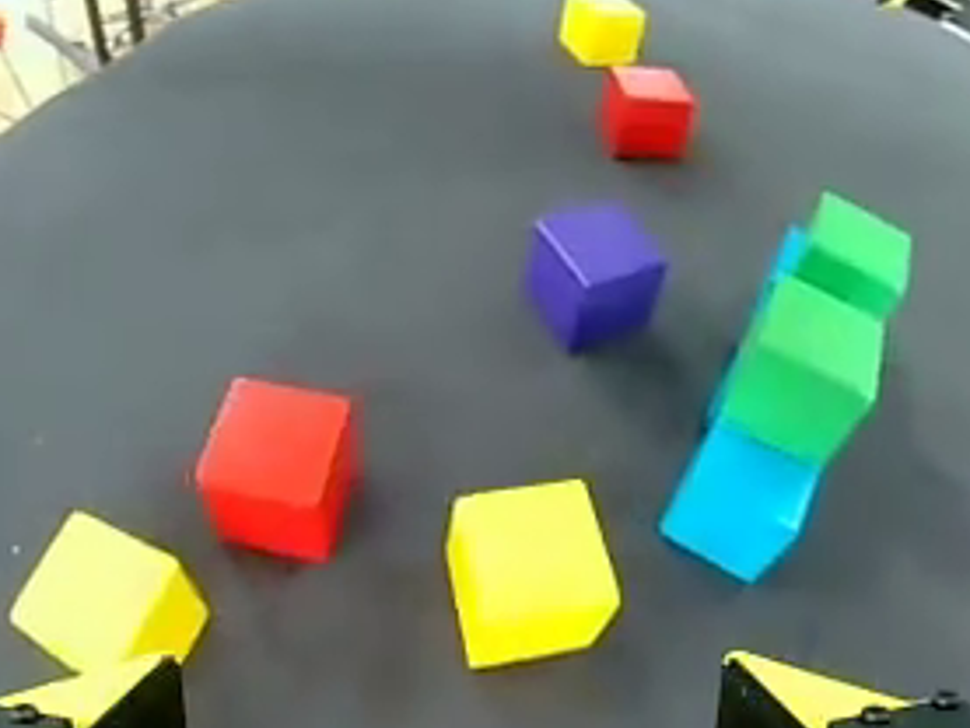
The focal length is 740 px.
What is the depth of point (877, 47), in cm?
43.1
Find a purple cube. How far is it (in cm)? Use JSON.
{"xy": [600, 271], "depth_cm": 20.7}
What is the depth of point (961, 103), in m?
0.400
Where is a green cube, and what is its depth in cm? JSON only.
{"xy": [810, 362], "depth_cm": 15.3}
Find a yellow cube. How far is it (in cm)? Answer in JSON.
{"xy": [530, 561], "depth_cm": 15.1}
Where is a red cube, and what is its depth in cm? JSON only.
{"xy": [281, 446], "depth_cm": 16.3}
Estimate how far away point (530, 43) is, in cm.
35.6
